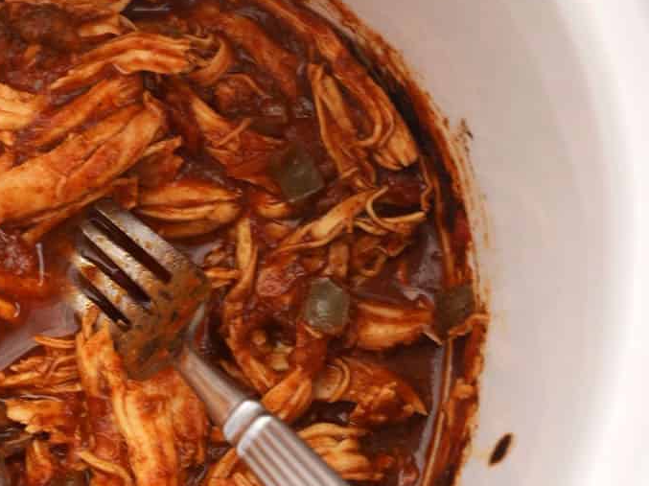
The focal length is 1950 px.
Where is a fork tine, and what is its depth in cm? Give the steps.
Position in the image: (143, 240)
Edges: (94, 204), (194, 274)
Span in pixels = sqrt((194 - 94)**2 + (274 - 204)**2) = 122 px
Actual span ~ 3.4 cm
Depth = focal length * actual span / span in pixels = 1950 * 3.4 / 122 = 54.3 cm
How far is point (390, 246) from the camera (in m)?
0.52
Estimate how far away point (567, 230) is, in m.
0.45
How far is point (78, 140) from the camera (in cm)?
53.3
